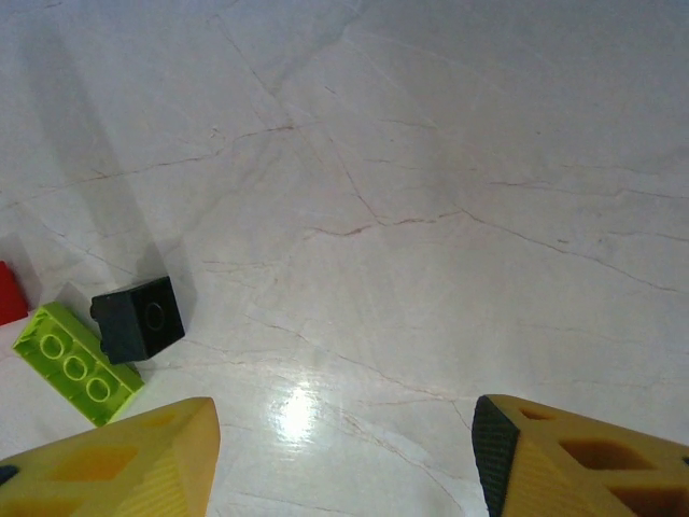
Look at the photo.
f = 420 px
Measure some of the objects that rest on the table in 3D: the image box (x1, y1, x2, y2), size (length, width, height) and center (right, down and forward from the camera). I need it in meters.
- black toy brick: [90, 277, 185, 364]; [0.031, 0.022, 0.032]; [-0.093, 0.027, 0.193] m

